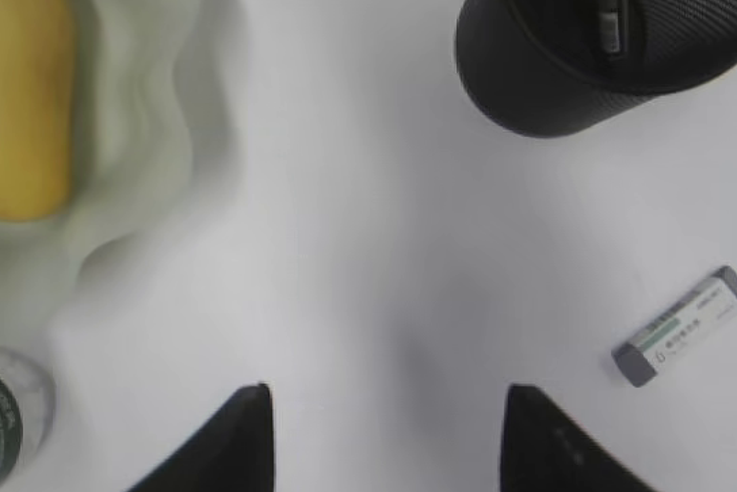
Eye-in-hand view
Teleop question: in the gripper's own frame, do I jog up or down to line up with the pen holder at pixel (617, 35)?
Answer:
up
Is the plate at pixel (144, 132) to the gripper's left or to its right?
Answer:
left
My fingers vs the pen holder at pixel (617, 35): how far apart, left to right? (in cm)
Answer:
8.5 centimetres to the right
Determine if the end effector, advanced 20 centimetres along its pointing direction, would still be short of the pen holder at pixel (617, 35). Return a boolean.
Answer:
false
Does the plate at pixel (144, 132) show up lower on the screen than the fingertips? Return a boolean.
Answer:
false
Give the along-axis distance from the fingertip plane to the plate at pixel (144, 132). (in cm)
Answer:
14.7 centimetres
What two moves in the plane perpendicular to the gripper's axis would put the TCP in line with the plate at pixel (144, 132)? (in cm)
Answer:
8.8 centimetres to the left / 2.7 centimetres up
